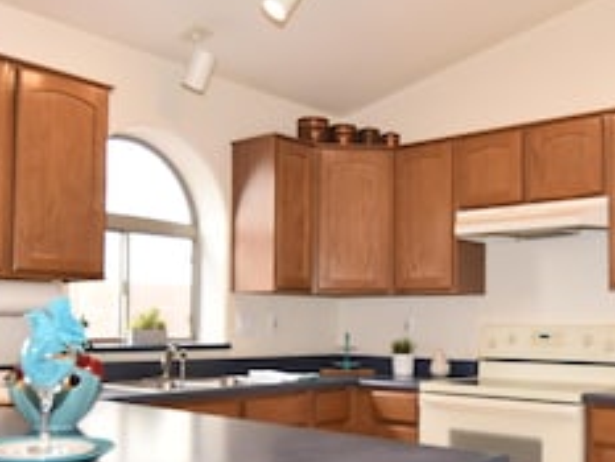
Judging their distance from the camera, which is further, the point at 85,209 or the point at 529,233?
the point at 529,233

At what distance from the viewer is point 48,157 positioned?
9.98 ft

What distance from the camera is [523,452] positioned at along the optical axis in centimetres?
320

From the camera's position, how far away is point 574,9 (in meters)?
3.99

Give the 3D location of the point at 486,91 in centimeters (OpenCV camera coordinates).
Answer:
(96, -73, 426)

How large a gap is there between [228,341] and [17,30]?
182cm

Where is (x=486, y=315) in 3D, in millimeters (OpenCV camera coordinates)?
(956, 461, 4141)

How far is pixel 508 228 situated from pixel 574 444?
1.09 metres

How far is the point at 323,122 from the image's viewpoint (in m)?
4.43

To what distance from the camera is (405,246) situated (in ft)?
13.7

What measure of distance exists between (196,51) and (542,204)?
1750 millimetres

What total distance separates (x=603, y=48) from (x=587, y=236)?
0.91 m

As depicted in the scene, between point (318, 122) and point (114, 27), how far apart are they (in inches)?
50.1

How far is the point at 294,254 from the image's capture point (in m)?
4.13

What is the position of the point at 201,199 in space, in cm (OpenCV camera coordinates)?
(-58, -16, 433)

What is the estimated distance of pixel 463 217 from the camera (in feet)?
12.9

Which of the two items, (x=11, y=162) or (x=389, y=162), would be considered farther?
(x=389, y=162)

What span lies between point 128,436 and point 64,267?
145 centimetres

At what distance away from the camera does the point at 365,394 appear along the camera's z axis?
391 centimetres

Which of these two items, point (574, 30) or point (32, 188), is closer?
point (32, 188)

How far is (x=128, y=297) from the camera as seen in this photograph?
12.9 feet
